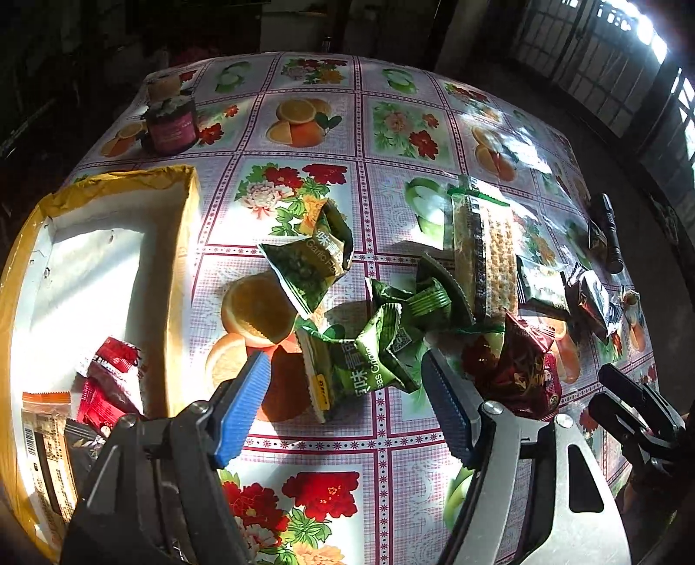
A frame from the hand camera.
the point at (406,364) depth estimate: 6 in
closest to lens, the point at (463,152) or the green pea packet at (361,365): The green pea packet at (361,365)
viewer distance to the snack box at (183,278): 5 in
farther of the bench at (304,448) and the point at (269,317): The point at (269,317)
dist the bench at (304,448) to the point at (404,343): 3 in
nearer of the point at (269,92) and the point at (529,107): The point at (269,92)
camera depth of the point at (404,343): 6 in
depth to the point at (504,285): 6 in
